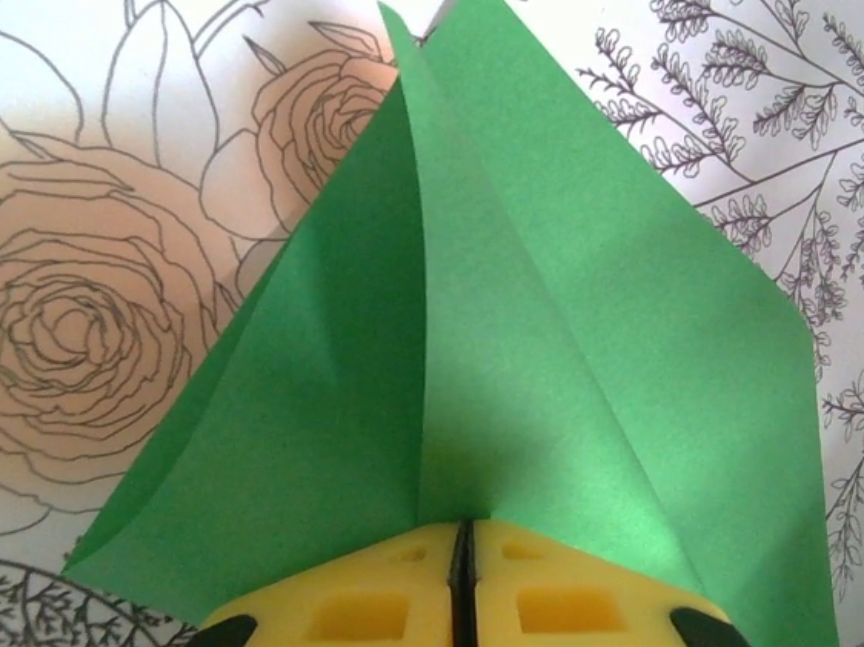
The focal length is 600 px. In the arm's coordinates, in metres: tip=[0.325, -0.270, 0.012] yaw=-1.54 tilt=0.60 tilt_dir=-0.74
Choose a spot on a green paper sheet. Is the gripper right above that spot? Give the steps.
Green paper sheet: pixel (500, 326)
Going straight down, the gripper lands at: (461, 547)
Gap right in the image ~ 0.001 m
Gap up in the image ~ 0.035 m
Image right, in the arm's axes = (cos(yaw), sin(yaw)) = (cos(-1.54), sin(-1.54)) = (0.031, -1.000)
Image up, in the arm's axes = (-sin(yaw), cos(yaw)) = (1.000, 0.031)
Move = gap right * image right + gap up * image up = 0.001 * (0.031, -1.000) + 0.035 * (1.000, 0.031) = (0.035, 0.000) m
Target = tip + move = (0.325, -0.270) + (0.035, 0.000) = (0.360, -0.270) m
Distance to move = sqrt(0.035**2 + 0.000**2) = 0.035 m
Lined up (within 0.02 m)? 0.035 >= 0.02, so no
